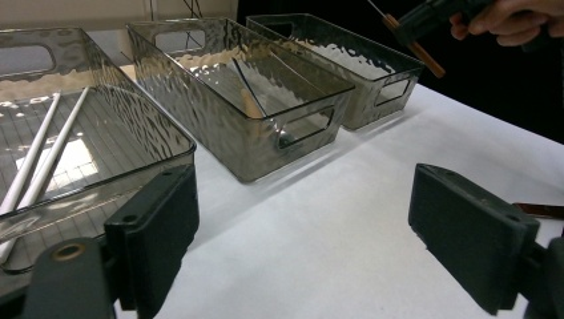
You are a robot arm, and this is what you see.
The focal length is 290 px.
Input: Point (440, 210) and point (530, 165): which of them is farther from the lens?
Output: That would be point (530, 165).
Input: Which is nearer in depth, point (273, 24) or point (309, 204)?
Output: point (309, 204)
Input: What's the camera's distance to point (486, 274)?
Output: Roughly 7.0 centimetres.
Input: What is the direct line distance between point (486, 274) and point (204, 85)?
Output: Just about 25.4 centimetres.
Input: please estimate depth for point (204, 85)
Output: The depth is 27.0 centimetres.
